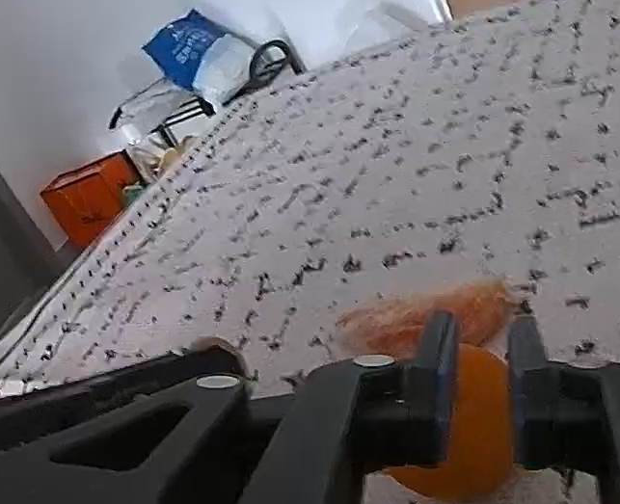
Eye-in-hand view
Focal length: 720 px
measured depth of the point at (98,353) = 0.37 m
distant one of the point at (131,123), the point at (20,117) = The point at (20,117)
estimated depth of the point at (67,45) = 2.32 m
